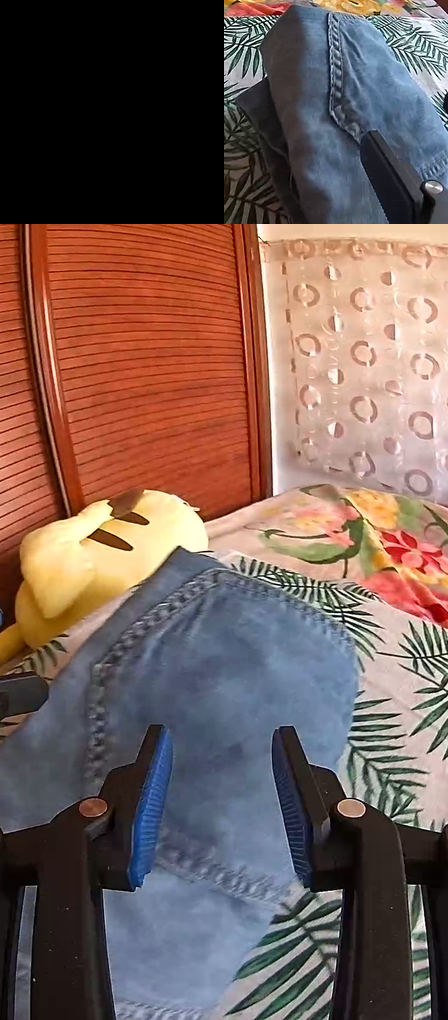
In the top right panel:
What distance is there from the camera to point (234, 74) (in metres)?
0.26

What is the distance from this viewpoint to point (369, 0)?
39.54 inches

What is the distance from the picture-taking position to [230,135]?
0.21m

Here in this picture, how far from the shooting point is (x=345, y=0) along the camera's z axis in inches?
37.64

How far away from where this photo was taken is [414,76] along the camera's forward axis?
318 mm

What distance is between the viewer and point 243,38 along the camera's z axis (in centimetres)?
30.0

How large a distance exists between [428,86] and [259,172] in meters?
0.23

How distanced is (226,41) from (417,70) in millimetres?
251

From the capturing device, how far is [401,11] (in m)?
1.00

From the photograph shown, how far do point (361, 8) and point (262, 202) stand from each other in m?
0.91

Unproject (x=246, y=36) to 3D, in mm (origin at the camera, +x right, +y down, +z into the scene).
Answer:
(-113, -97, 304)

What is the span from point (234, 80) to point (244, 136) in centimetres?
7.1

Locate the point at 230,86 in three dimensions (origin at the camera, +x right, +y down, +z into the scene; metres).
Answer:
(-0.107, -0.025, 0.246)

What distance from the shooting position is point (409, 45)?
0.37 meters

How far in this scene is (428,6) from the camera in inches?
43.36

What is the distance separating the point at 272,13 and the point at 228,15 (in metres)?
0.15

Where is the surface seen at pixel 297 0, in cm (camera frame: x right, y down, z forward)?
(-13.4, -41.7, 89.2)

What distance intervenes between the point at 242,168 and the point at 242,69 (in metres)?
0.12
